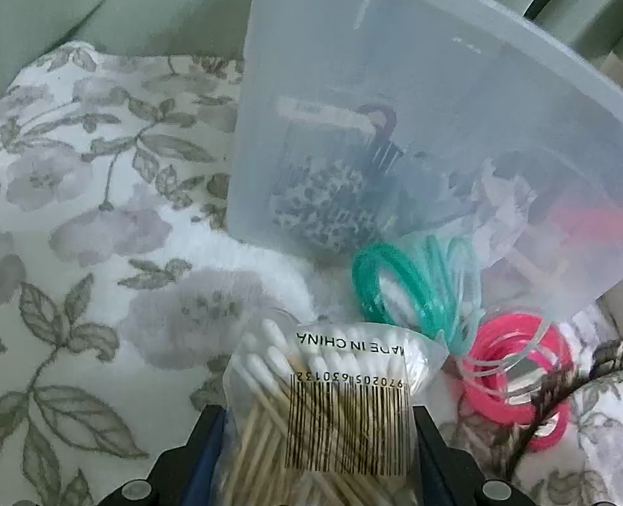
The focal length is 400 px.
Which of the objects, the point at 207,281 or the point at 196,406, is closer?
the point at 196,406

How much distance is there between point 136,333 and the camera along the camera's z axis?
0.17 m

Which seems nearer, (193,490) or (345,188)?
(193,490)

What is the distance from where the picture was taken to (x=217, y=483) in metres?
0.08

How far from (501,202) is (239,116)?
0.420ft

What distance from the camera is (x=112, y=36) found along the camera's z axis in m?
0.34

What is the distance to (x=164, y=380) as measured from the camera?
15.7cm

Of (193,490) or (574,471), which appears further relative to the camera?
(574,471)

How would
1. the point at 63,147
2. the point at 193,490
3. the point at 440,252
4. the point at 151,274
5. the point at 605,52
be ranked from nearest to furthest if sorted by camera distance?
the point at 193,490, the point at 440,252, the point at 151,274, the point at 63,147, the point at 605,52

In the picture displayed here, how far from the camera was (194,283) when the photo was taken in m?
0.20

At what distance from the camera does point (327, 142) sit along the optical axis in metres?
0.17

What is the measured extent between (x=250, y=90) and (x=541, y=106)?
11.6 cm

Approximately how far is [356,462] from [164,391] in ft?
0.33

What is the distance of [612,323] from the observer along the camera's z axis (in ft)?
0.94

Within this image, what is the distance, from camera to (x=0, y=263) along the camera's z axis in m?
0.17

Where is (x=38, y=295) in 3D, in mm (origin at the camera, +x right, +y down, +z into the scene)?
(-136, 16, 164)

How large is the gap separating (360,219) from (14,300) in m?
0.18

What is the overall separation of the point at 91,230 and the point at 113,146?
3.30 inches

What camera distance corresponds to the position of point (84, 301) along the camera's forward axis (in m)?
0.17

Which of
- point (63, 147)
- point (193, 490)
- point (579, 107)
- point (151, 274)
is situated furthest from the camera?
point (63, 147)

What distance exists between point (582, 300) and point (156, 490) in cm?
28.0

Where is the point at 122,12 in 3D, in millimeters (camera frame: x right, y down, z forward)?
(-193, -261, 328)

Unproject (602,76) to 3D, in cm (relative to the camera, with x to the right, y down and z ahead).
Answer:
(10.8, -7.2, 10.9)
